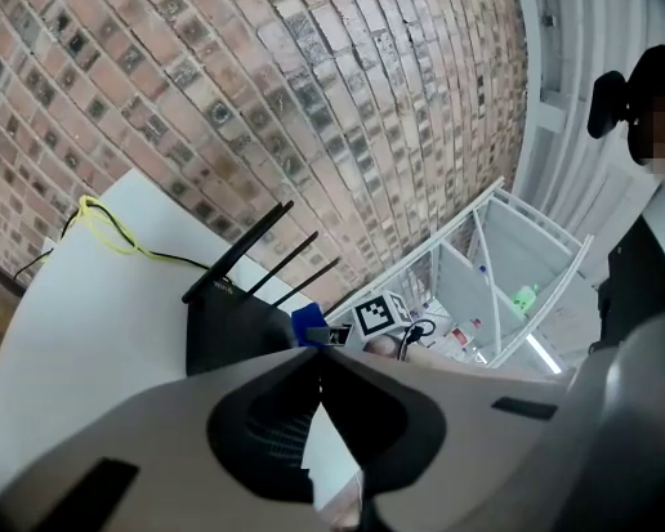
Distance of the spot at (x=210, y=110) from the lens? Tell me briefly.
=> The spot at (x=210, y=110) is at a depth of 27.9 cm.
the spot at (x=419, y=77) vs the spot at (x=226, y=81), which is further away
Answer in a sentence.
=> Comparing the spot at (x=226, y=81) and the spot at (x=419, y=77), the more distant object is the spot at (x=419, y=77).
Camera-to-spot at (x=326, y=115) range? Answer in a sentence.
=> The camera sees the spot at (x=326, y=115) at a depth of 39.0 cm.
